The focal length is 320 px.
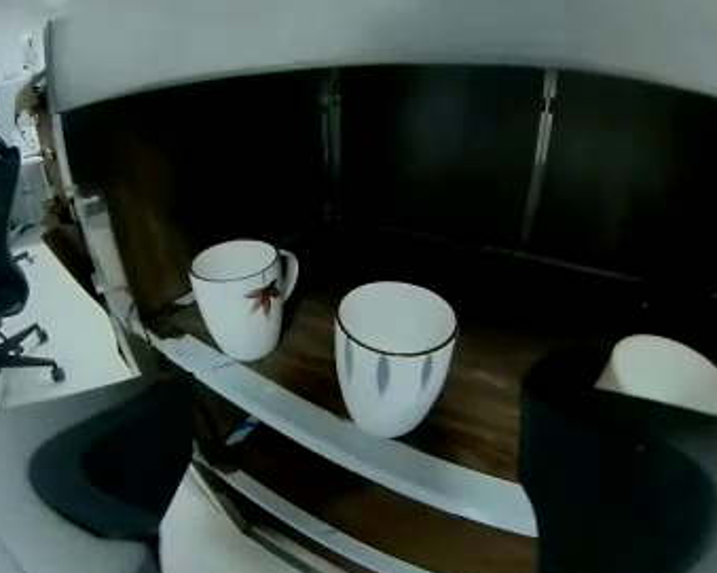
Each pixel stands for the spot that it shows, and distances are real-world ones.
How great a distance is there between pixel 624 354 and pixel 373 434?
17.7 cm

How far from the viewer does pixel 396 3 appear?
55 mm

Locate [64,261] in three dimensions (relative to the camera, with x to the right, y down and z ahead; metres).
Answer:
(-0.364, -0.017, 0.313)

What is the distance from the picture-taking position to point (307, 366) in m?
0.290

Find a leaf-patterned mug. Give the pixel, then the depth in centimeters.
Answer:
(394, 356), 17.8 centimeters

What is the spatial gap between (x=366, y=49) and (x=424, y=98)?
1.526 ft

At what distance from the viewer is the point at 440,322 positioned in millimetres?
211

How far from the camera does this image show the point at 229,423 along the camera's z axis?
516mm

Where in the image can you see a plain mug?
[667,375]

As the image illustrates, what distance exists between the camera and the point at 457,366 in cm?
29.0

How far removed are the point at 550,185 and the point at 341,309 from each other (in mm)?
409

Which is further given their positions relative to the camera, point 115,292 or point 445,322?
point 115,292

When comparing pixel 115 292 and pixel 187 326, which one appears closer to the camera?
pixel 115 292

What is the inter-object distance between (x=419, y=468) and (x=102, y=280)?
1.057ft

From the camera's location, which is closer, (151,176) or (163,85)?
(163,85)

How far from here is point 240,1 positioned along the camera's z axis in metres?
0.070

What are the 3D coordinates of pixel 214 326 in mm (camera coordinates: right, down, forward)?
(-124, 37, 265)

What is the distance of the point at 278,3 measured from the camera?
66 millimetres

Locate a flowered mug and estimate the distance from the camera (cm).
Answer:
[242, 297], 24.3 cm

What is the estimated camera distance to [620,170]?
0.367 m
